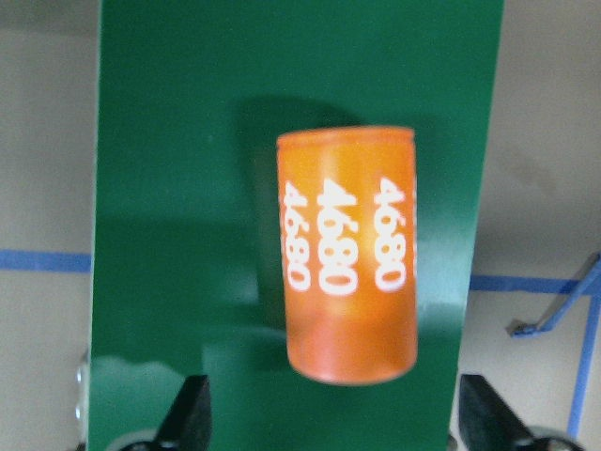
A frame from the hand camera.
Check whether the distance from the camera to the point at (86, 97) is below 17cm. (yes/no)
no
